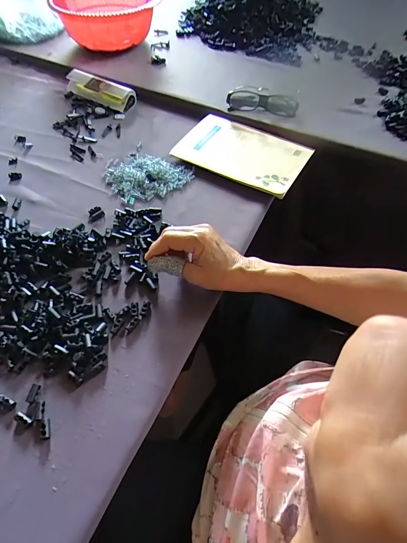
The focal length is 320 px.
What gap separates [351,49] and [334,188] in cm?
42.2

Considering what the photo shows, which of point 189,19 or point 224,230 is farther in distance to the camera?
point 189,19

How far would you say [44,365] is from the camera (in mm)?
345

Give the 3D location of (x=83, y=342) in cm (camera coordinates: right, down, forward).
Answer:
(-13.3, 7.9, 35.4)

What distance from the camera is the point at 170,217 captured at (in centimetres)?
47.6

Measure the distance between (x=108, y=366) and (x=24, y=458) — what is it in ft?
0.353

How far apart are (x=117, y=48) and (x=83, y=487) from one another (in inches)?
32.92

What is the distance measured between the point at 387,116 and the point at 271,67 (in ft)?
0.943

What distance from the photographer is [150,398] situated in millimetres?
326

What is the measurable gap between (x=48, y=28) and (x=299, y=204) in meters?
0.808

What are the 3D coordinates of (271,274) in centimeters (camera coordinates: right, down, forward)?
(7.9, 0.3, 37.1)

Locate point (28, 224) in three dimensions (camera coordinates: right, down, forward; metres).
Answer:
(-0.255, -0.069, 0.466)

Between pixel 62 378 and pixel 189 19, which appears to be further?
pixel 189 19

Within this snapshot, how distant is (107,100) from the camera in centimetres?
65.6

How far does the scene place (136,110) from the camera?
65.3cm

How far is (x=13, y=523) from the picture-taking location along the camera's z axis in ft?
0.894

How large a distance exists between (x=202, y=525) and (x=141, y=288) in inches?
10.30

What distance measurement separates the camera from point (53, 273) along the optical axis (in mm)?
409

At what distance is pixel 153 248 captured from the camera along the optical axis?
36.6cm

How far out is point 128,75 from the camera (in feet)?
2.533

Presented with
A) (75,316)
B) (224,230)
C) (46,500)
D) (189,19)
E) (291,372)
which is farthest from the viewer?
(189,19)

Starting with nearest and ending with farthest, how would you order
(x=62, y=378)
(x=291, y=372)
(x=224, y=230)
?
1. (x=62, y=378)
2. (x=291, y=372)
3. (x=224, y=230)

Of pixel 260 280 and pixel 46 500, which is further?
pixel 260 280
